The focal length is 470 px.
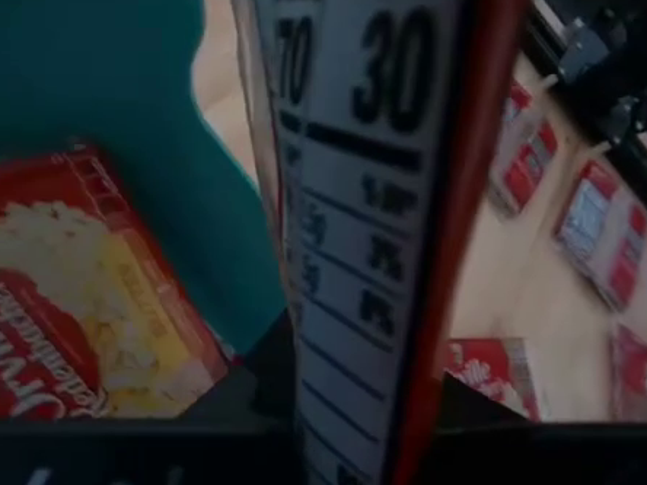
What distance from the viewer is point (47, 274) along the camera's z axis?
0.167 meters

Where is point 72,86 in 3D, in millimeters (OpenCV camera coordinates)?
(-103, -64, 185)

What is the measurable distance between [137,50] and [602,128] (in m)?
0.608

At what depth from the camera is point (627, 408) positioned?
1.377ft

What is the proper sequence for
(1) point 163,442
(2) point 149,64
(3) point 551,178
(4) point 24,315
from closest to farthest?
1. (1) point 163,442
2. (4) point 24,315
3. (2) point 149,64
4. (3) point 551,178

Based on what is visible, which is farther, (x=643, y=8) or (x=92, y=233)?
(x=643, y=8)

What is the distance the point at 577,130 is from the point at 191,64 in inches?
22.35

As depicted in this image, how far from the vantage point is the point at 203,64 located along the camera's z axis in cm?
29.7

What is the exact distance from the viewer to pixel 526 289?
41.7 cm

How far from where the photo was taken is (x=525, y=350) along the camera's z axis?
35.9 cm

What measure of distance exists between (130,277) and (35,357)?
4.6 cm

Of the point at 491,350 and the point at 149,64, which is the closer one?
the point at 149,64

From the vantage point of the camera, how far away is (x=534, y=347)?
0.389 metres

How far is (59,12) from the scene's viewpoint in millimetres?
156

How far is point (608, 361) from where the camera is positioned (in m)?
0.449

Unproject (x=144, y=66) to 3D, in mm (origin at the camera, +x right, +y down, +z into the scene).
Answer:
(-71, -70, 181)

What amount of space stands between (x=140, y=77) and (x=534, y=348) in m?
0.348

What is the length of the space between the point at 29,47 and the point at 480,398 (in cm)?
18.2

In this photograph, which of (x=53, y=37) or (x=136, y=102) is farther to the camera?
(x=136, y=102)

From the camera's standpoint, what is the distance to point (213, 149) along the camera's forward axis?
193mm

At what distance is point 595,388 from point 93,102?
0.441 m

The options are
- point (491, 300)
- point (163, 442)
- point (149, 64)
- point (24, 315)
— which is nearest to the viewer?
point (163, 442)

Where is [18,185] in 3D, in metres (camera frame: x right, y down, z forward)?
(-0.119, -0.022, 0.174)
